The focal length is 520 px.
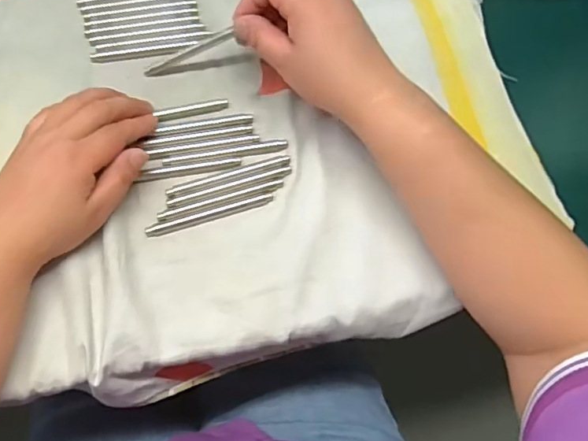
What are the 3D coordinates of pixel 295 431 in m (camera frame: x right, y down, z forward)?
(-0.001, 0.187, 0.470)

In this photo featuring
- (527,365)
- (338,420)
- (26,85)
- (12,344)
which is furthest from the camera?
(338,420)

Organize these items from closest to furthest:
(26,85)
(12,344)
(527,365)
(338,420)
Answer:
(12,344) → (527,365) → (26,85) → (338,420)

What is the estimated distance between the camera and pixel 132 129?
0.345 metres

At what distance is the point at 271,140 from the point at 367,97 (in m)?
0.089

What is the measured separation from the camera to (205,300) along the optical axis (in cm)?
35.1

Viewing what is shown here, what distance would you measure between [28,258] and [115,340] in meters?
0.076

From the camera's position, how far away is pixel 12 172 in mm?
318

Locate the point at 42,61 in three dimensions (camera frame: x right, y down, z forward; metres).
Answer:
(-0.202, -0.129, 0.390)

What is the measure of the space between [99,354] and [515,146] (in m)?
0.336

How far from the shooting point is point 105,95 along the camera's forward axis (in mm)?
347

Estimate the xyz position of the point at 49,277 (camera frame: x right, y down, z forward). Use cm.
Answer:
(-16.7, 3.9, 33.8)

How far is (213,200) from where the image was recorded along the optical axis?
372mm

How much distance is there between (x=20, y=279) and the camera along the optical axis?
1.006 ft

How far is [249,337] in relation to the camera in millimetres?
347

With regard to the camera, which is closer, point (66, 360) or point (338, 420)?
point (66, 360)

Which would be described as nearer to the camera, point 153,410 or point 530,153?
point 530,153

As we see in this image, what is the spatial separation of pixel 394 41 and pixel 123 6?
22.9 centimetres

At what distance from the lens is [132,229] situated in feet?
1.172

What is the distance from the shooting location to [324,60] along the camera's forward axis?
1.085 ft

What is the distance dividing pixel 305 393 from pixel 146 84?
0.330m

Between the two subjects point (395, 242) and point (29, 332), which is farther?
point (395, 242)

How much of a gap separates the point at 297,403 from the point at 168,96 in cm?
31.3
